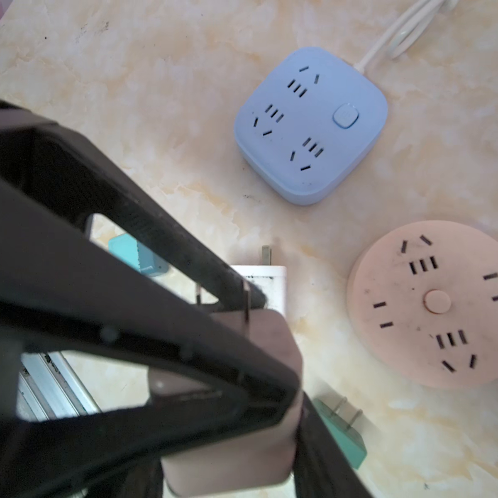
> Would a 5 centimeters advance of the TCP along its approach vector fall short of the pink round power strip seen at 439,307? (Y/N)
Y.
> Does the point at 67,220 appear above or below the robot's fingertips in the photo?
Above.
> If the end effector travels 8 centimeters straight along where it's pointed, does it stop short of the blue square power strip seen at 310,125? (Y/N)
Y.
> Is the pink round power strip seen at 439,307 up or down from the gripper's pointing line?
Down.
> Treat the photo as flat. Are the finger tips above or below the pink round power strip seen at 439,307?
Below.
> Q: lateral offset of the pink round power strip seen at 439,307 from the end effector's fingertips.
13.7 centimeters right.
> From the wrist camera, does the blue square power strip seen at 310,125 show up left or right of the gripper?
Right.
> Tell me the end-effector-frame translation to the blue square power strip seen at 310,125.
6.4 centimeters right, then 7.2 centimeters up, then 17.1 centimeters forward.
